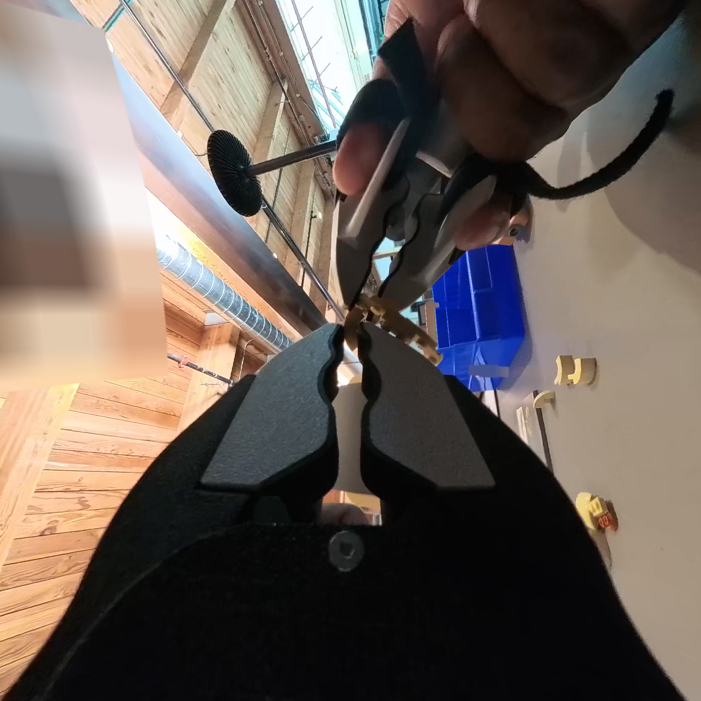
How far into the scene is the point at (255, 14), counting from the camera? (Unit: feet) ~14.5 ft
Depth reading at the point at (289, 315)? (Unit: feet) ~12.6 ft
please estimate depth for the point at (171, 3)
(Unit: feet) ~10.6 ft
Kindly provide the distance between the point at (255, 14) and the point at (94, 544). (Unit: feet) ~22.6 ft
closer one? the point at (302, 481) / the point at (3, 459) the point at (302, 481)
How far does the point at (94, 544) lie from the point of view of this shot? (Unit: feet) ~7.1 ft
